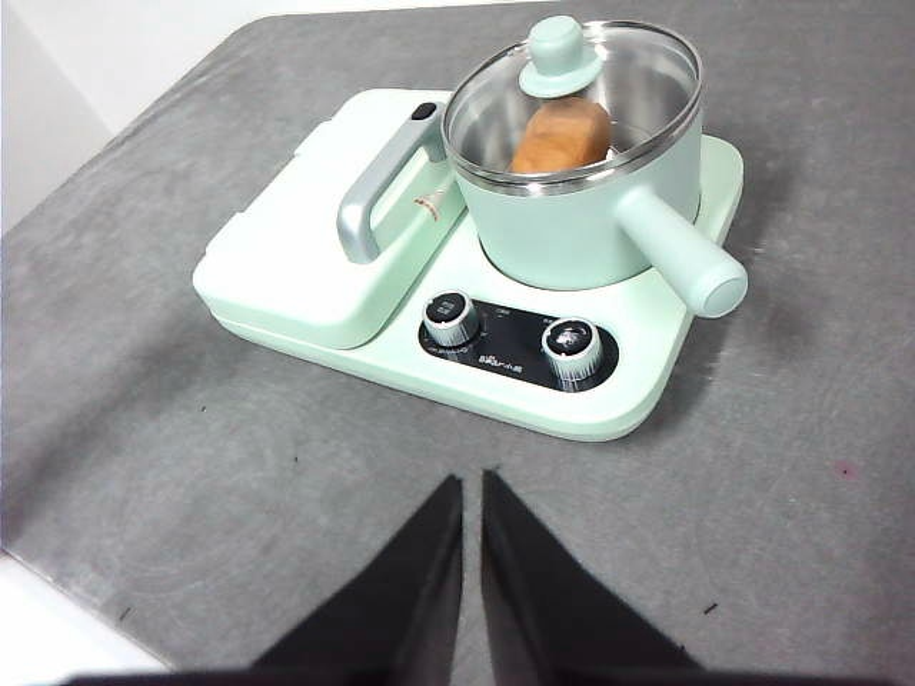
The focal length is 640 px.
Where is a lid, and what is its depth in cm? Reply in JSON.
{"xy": [572, 99], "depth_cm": 37.6}
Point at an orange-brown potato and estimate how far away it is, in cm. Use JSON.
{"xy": [562, 135], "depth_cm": 37.9}
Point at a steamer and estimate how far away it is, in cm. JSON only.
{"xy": [581, 215], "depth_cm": 36.0}
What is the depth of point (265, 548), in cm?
42.0
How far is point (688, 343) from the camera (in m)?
0.430
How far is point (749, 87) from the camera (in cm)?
57.6
